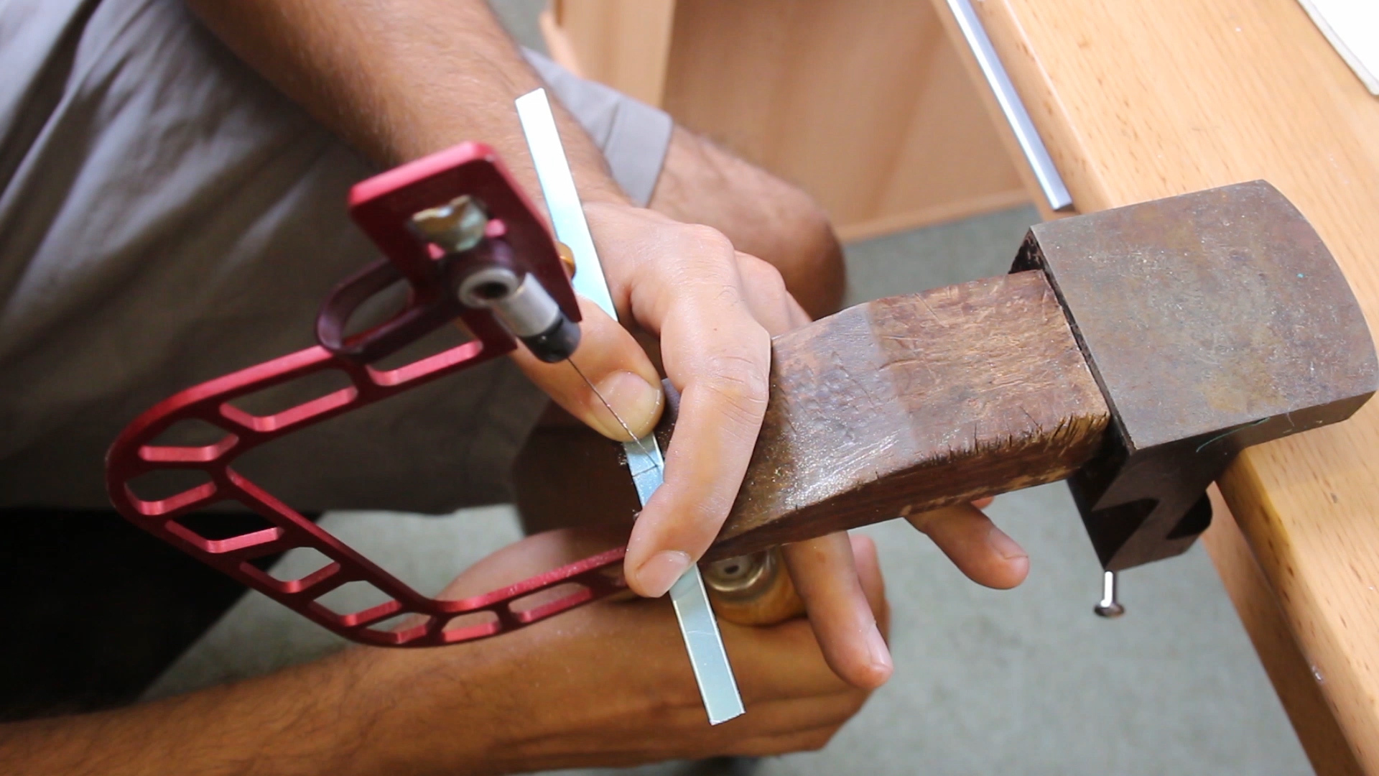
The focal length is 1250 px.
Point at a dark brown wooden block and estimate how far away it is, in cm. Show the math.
Location: (917, 412)
Endpoints: (707, 555), (1077, 348)
Size in the image = sqrt((1077 - 707)**2 + (555 - 348)**2) = 424 px
Real size ~ 10.9 cm
Distance = focal length * real size / size in the image = 1250 * 10.9 / 424 = 32.1 cm
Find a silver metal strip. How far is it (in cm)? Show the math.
Location: (644, 447)
Endpoints: (528, 94), (727, 718)
Size in the image = sqrt((727 - 528)**2 + (718 - 94)**2) = 655 px
Real size ~ 18.1 cm
Distance = focal length * real size / size in the image = 1250 * 18.1 / 655 = 34.5 cm
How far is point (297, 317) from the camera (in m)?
0.437
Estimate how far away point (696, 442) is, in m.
0.319
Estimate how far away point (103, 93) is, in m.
0.416
